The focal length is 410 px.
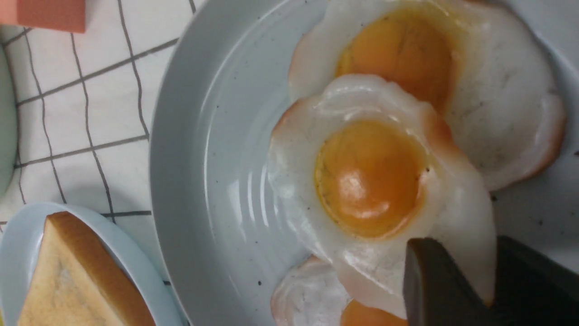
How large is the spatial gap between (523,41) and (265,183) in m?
0.11

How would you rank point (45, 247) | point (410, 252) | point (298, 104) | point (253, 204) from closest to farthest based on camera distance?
point (410, 252) < point (298, 104) < point (253, 204) < point (45, 247)

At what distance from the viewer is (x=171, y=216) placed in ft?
0.64

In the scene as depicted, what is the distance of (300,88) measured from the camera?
15.2 centimetres

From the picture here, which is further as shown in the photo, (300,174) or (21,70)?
(21,70)

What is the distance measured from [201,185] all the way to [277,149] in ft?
0.26

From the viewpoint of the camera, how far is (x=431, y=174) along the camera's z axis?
0.348 feet

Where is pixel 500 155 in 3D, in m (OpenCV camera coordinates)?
(0.059, -0.004, 0.120)

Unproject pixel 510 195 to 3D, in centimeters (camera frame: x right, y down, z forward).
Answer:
(6.4, 0.8, 12.5)

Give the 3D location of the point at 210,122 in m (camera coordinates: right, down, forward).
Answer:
(-0.040, -0.022, 0.186)

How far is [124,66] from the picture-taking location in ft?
0.71

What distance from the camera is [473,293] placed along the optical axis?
0.275 feet

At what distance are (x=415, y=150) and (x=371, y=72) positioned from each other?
3.7cm

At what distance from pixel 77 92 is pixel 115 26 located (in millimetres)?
54

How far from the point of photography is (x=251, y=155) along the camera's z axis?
17.8 centimetres

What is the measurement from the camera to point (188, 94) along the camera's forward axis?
0.592ft

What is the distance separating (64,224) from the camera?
248 mm

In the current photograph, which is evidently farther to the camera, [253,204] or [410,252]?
[253,204]

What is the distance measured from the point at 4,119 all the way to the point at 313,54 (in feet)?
0.79

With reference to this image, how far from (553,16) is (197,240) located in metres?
0.16

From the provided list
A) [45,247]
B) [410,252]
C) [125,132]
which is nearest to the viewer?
[410,252]

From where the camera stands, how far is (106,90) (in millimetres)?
230

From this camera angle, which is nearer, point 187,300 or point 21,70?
point 187,300
